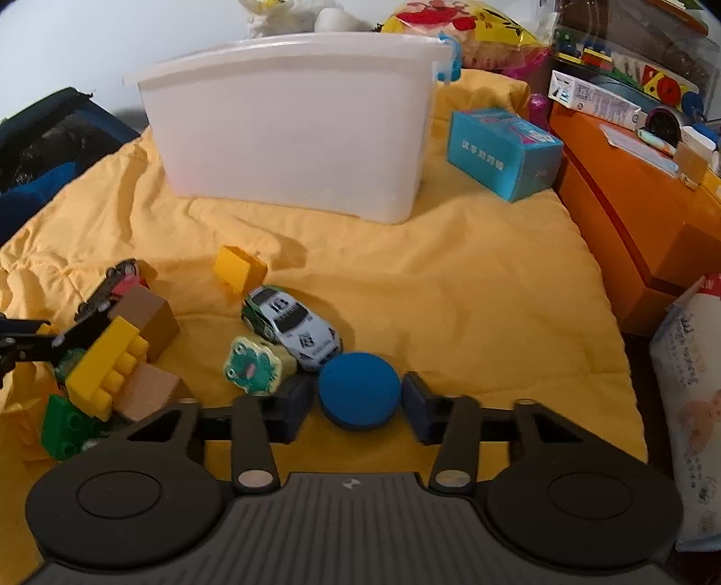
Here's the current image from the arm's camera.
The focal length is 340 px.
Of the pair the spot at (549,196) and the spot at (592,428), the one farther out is the spot at (549,196).
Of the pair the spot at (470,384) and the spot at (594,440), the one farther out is the spot at (470,384).
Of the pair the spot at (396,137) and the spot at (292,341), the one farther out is the spot at (396,137).
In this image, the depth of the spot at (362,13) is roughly 520 millimeters.
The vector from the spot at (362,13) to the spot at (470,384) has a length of 751 millimeters.
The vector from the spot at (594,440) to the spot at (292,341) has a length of 138 millimeters.
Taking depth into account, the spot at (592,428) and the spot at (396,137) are 211 millimeters apart.
